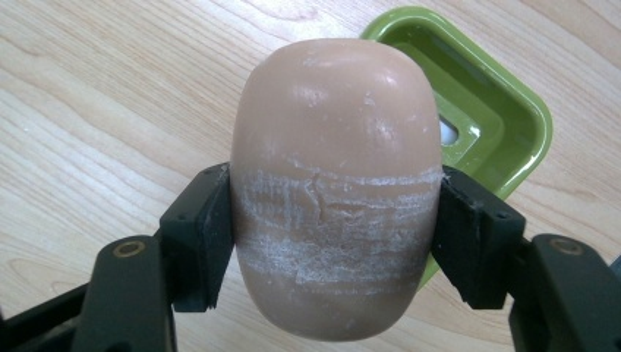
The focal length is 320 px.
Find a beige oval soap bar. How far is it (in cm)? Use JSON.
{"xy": [337, 169], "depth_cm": 7.5}
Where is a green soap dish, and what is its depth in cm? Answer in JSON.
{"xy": [497, 113], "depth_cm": 14.6}
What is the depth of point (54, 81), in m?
0.17
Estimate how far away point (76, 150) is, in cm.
18.1
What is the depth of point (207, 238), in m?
0.07
